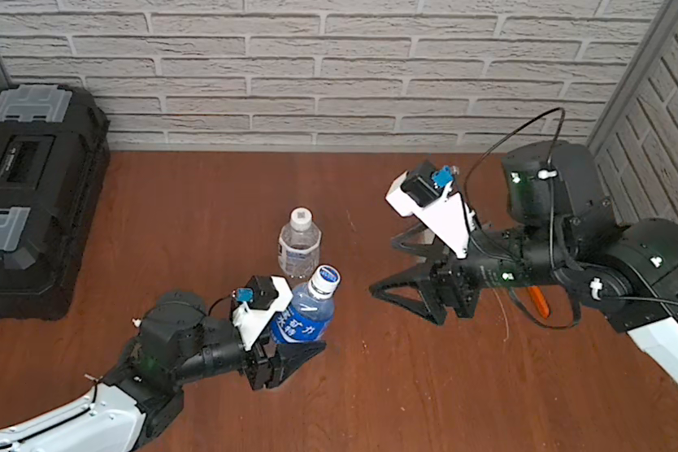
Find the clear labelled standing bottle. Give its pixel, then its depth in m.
(300, 247), 0.871 m
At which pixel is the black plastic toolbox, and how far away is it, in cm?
(6, 233), 87.0 cm
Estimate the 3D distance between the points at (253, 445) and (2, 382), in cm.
40.6
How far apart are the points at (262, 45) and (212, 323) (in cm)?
61.5
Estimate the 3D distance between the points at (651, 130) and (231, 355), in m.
0.888
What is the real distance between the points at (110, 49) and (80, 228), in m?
0.345
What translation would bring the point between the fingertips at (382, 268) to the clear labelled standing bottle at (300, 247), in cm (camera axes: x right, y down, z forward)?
-8.2, -0.7, 23.1
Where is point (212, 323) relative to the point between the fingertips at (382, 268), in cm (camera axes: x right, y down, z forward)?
-18.4, 5.9, -0.4
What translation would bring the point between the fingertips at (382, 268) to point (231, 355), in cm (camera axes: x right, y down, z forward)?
-17.0, 11.1, 6.4
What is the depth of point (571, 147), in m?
0.486
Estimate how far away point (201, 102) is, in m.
1.185
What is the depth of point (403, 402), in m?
0.900
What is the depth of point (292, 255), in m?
0.878
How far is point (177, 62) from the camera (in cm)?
110.8
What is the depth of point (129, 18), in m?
1.040
